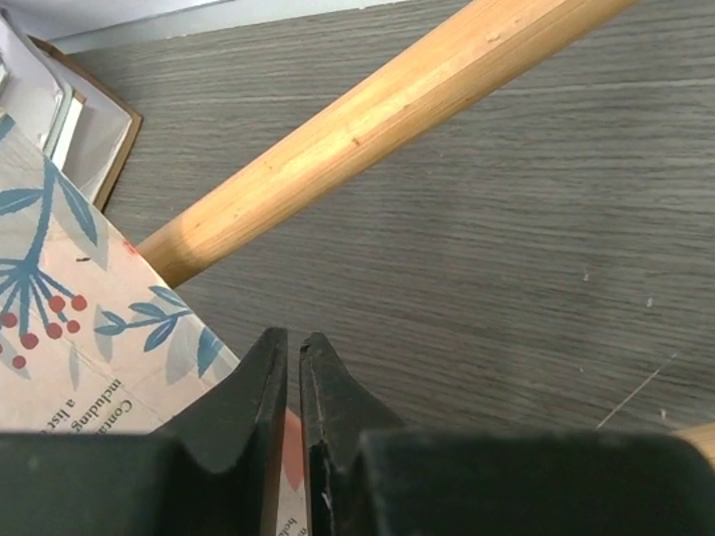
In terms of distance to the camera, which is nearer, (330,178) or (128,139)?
(330,178)

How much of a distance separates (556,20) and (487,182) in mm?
141

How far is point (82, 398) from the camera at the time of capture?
4.21 inches

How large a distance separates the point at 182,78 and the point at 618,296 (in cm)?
27.2

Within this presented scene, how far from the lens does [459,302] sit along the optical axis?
0.755 feet

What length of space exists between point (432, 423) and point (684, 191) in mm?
120

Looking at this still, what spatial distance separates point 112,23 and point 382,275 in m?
0.293

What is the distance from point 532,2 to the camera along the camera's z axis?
88mm

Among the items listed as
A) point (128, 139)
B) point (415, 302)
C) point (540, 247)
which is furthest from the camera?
point (128, 139)

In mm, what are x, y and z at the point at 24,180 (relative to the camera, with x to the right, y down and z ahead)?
(-65, -17, 107)

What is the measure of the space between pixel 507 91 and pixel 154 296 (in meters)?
0.166

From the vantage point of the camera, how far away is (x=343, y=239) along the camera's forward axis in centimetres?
26.5

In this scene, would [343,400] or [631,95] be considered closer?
[343,400]

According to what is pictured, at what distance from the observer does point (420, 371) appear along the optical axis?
237 mm

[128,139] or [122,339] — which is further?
[128,139]

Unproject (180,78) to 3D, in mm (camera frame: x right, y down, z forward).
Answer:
(-109, -117, 345)

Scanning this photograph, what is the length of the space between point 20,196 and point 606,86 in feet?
0.616

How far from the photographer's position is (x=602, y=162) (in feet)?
0.675

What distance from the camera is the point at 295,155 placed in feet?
0.363

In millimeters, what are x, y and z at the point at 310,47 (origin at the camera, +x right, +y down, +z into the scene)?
(-24, -110, 287)

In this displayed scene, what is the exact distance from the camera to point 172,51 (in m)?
0.351

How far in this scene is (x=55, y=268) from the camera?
10.8 centimetres

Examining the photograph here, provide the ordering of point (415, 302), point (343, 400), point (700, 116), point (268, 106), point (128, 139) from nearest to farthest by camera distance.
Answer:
1. point (343, 400)
2. point (700, 116)
3. point (415, 302)
4. point (268, 106)
5. point (128, 139)
